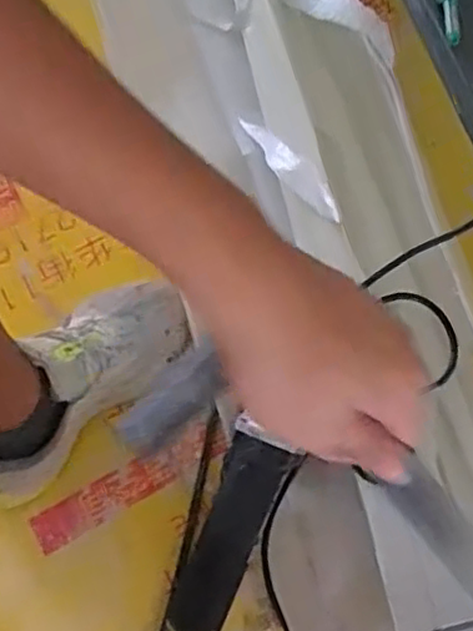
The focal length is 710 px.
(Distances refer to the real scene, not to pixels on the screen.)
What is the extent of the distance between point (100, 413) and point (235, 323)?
1.558ft

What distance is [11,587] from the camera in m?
0.733

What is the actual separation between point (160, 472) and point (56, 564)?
140mm

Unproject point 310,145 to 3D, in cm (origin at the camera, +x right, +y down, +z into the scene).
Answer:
(9.4, -20.3, 87.7)

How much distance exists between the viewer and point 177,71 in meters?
0.970

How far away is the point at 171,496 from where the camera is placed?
0.742 metres

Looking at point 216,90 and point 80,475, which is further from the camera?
point 216,90

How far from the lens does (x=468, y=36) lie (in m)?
0.645

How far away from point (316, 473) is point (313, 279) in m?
0.463

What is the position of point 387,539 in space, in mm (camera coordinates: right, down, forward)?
(140, 209, 624)

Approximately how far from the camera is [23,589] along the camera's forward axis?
733mm

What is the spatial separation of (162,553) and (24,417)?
20.1 centimetres

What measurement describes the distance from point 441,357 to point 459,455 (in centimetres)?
9.2

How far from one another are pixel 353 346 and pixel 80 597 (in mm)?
539

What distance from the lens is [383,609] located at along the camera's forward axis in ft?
2.263

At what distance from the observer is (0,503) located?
74.5 cm

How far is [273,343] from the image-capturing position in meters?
0.306

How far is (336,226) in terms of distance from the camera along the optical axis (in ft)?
2.226

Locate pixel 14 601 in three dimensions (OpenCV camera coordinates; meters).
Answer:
(-0.222, 0.294, 0.730)
